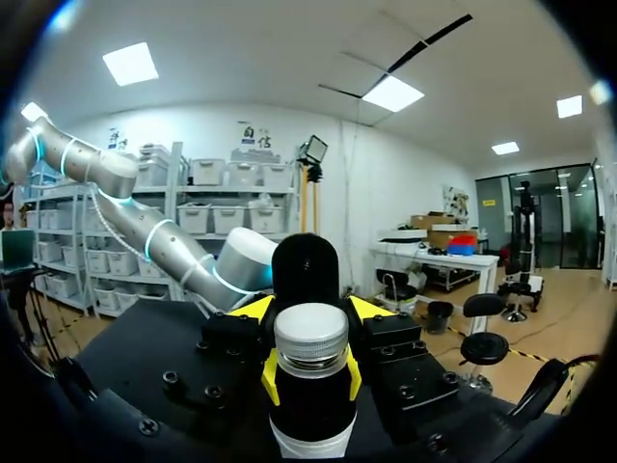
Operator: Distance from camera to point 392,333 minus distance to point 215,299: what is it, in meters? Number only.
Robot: -0.240
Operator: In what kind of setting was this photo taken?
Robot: An indoor laboratory or workshop
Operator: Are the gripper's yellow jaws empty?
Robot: No, they are holding an object.
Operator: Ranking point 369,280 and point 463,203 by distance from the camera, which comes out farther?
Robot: point 463,203
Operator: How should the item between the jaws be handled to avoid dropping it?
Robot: Grip its sides firmly and keep it upright.
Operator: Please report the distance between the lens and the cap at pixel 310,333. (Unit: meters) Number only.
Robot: 0.083
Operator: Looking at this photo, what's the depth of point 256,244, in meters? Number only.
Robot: 0.332
